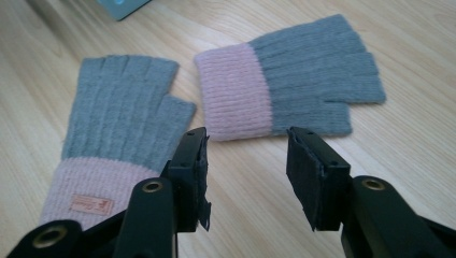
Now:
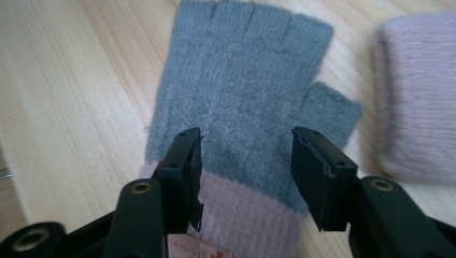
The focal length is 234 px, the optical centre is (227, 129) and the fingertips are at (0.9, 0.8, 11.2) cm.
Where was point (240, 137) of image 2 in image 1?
[119, 134]
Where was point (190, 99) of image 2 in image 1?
[88, 118]
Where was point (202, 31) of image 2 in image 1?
[96, 76]
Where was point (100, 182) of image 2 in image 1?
[32, 184]
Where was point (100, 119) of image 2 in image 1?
[31, 143]
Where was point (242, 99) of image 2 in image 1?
[120, 112]
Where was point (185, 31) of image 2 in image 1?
[85, 78]
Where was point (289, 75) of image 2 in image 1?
[149, 93]
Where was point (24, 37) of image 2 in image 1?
out of view
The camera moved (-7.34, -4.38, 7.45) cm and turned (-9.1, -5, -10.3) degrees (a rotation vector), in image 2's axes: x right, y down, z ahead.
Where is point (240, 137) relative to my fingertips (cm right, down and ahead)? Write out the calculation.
Same point in image 1: (119, 134)
Lens distortion: small
With the camera's turn undone = (119, 134) rotated by (9.1, 5, 10.3) degrees = (145, 80)
Disparity in x = 145 − 240 = -95 px
Pixels from centre = 145 − 227 = -82 px
Depth = (focal length × move right − pixels from centre × move ahead) ÷ disparity = (234 × (-7.34) − (-82) × 7.45) ÷ (-95) = (-1717.56 − (-610.9)) ÷ (-95) = -1106.66 ÷ (-95) = 11.6 cm
Right of the camera = (x − centre x) × depth ÷ focal length = (240 − 227) × 11.6 ÷ 234 = 0.6 cm
Down from the camera = (y − centre y) × depth ÷ focal length = (137 − 129) × 11.6 ÷ 234 = 0.4 cm
From the fingertips = (right, down, depth) − fingertips = (0.6, 0.4, 11.6) − (0.9, 0.8, 11.2) = (-0.3, -0.4, 0.4) cm
Between the fingers? maybe
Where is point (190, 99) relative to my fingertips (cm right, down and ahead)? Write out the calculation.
Same point in image 1: (88, 118)
Lens distortion: small
With the camera's turn undone = (88, 118) rotated by (9.1, 5, 10.3) degrees = (118, 59)
Disparity in x = 118 − 190 = -72 px
Pixels from centre = 118 − 227 = -109 px
Depth = (focal length × move right − pixels from centre × move ahead) ÷ disparity = (234 × (-7.34) − (-109) × 7.45) ÷ (-72) = (-1717.56 − (-812.05)) ÷ (-72) = -905.51 ÷ (-72) = 12.6 cm
Right of the camera = (x − centre x) × depth ÷ focal length = (190 − 227) × 12.6 ÷ 234 = -2.0 cm
Down from the camera = (y − centre y) × depth ÷ focal length = (99 − 129) × 12.6 ÷ 234 = -1.6 cm
From the fingertips = (right, down, depth) − fingertips = (-2.0, -1.6, 12.6) − (0.9, 0.8, 11.2) = (-2.9, -2.4, 1.4) cm
Between the fingers? no
